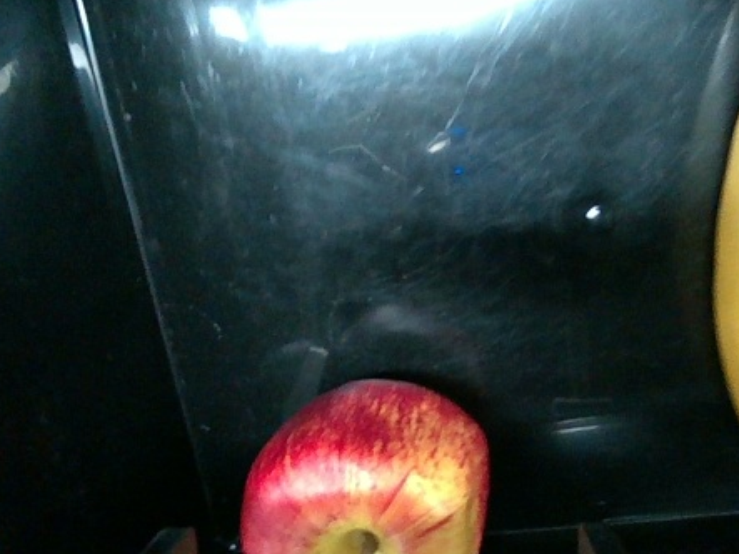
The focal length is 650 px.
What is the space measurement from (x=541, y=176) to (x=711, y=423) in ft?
0.34

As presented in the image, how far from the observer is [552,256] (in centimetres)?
20.2

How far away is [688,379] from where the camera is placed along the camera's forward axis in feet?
0.67

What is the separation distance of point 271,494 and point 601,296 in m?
0.12

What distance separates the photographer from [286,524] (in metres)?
0.17

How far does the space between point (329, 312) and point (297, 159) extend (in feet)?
0.17

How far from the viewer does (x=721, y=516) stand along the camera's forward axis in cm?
21.4

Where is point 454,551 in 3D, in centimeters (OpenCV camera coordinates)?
(2.2, 7.1, 16.4)

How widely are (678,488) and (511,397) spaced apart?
0.07 meters

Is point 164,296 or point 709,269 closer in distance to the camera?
point 709,269

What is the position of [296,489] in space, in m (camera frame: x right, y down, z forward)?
(-0.019, 0.054, 0.166)

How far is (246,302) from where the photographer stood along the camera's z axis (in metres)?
0.22

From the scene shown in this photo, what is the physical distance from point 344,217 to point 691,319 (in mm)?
117

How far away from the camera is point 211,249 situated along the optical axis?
0.22 m

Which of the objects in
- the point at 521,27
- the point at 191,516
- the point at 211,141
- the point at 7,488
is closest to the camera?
the point at 7,488

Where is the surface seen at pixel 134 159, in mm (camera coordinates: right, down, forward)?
(-75, -37, 215)

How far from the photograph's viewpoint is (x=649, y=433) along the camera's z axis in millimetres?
211

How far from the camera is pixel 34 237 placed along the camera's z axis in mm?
178

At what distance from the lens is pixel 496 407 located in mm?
218

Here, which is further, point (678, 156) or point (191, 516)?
point (191, 516)

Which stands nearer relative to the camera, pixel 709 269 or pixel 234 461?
pixel 709 269

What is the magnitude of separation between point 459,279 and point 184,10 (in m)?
0.12

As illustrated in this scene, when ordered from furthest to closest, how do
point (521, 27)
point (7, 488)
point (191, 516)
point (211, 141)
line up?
point (191, 516) → point (211, 141) → point (521, 27) → point (7, 488)
